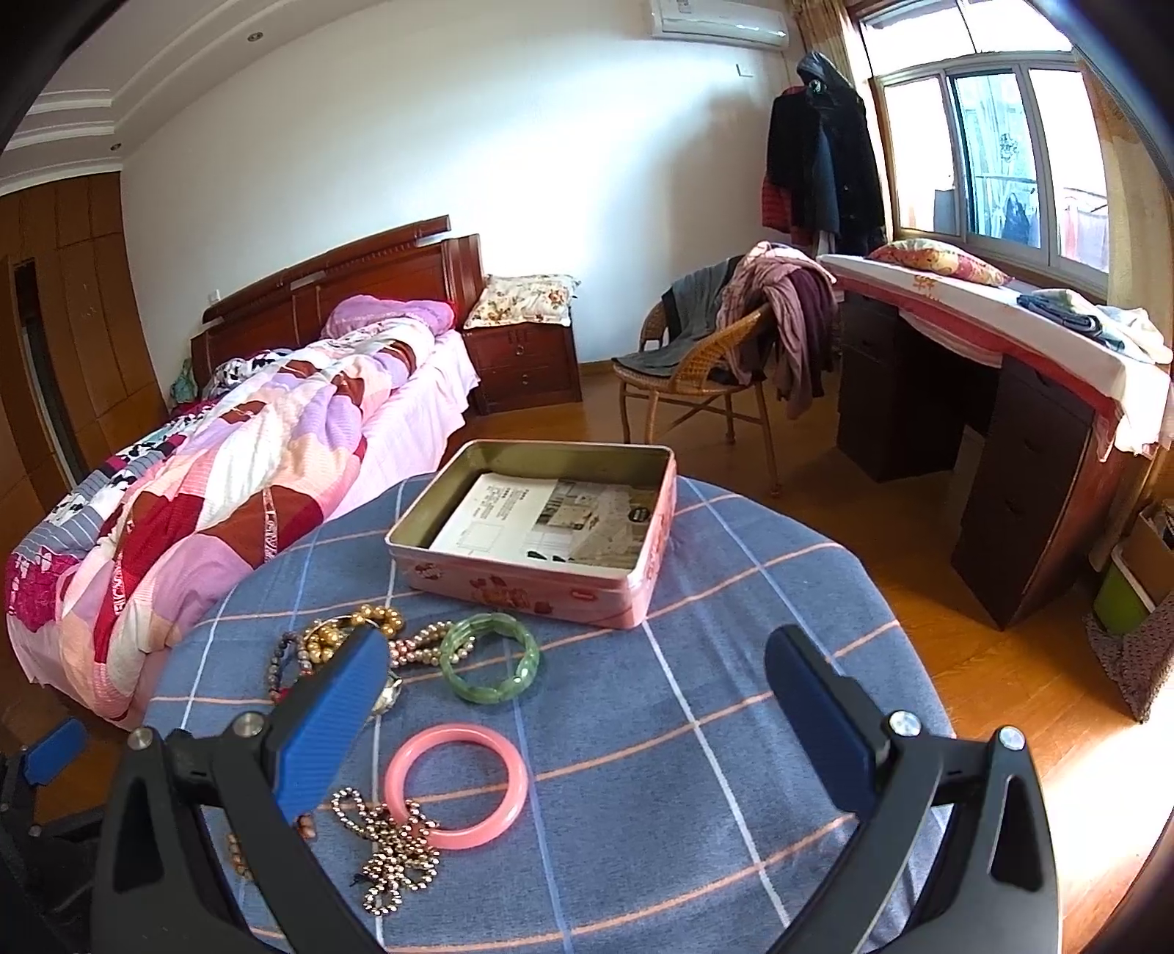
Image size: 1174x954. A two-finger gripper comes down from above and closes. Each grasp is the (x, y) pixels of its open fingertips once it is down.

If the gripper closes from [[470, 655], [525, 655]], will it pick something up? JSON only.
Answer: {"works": false, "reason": "too_narrow"}

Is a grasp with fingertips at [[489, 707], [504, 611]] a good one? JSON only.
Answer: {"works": false, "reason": "blocked"}

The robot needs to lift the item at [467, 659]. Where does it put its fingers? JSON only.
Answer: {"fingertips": [[443, 685], [550, 666]]}

